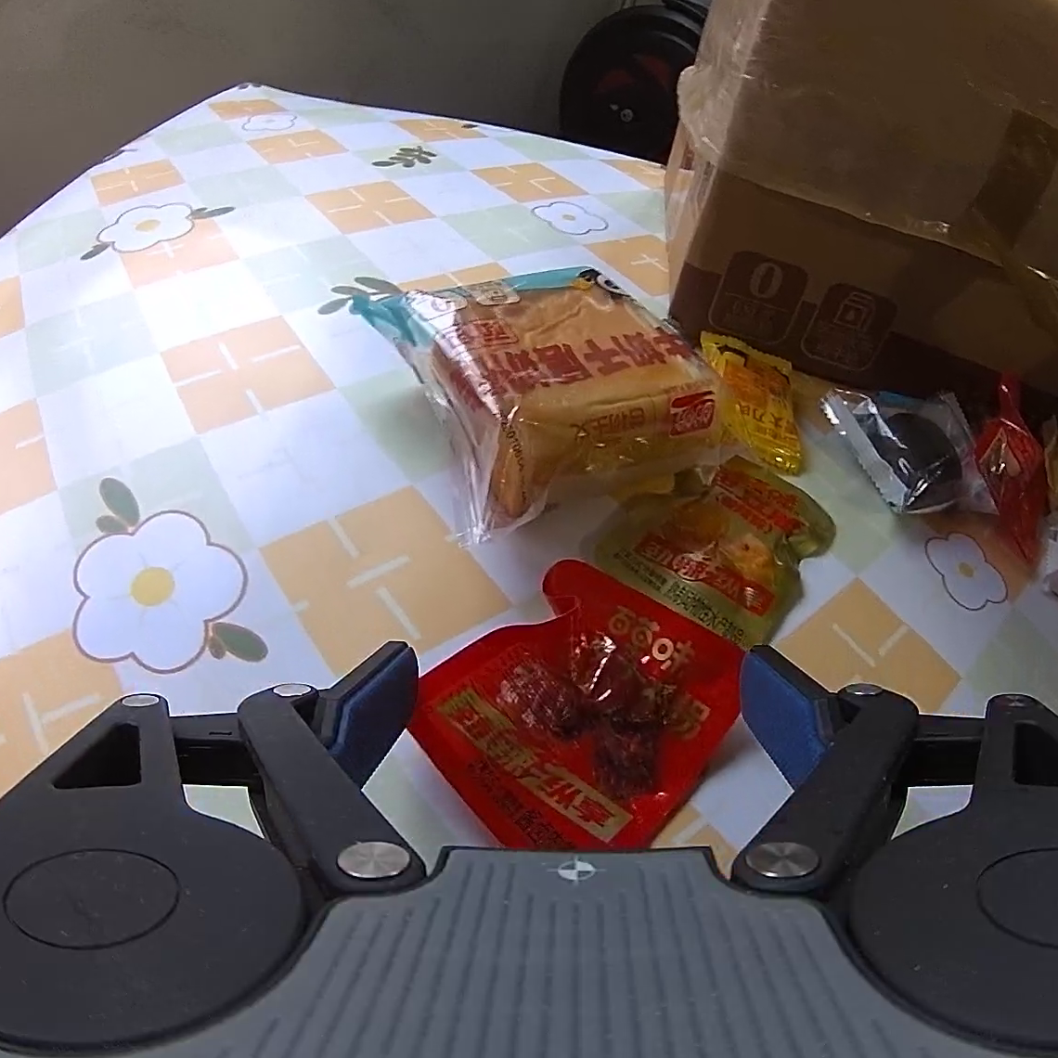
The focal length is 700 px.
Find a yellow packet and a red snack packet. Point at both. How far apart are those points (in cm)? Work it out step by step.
Yellow packet: pixel (758, 381), depth ≈ 27.4 cm
Red snack packet: pixel (578, 729), depth ≈ 17.2 cm
Gap in the image plane ≈ 12.7 cm
Depth gap = 27.4 - 17.2 = 10.2 cm
Distance = sqrt(gap in the image plane^2 + depth gap^2) = sqrt(12.7^2 + 10.2^2) = 16.3 cm
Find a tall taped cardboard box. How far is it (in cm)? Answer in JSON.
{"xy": [944, 168], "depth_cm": 22.5}
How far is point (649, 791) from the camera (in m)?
0.166
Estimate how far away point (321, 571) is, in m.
0.188
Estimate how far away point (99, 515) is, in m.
0.178
